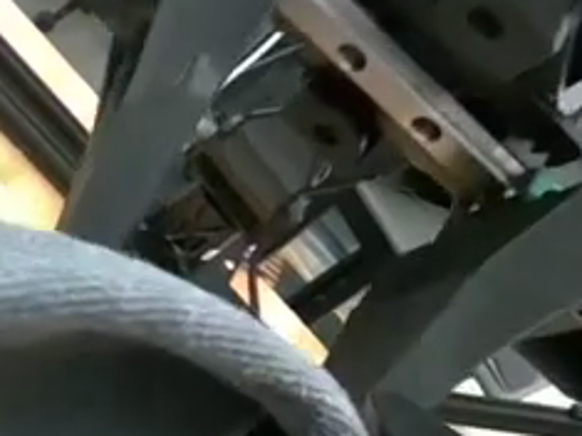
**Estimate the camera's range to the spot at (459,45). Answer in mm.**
The depth is 154 millimeters.

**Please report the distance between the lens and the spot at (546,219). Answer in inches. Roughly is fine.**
The spot at (546,219) sits about 6 inches away.

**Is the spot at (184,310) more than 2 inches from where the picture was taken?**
yes

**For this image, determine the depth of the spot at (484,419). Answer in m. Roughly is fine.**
Close to 0.66 meters.

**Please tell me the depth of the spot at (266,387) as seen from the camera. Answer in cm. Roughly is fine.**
I'd say 8 centimeters.

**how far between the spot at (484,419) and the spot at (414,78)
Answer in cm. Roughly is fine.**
Around 55 centimeters.

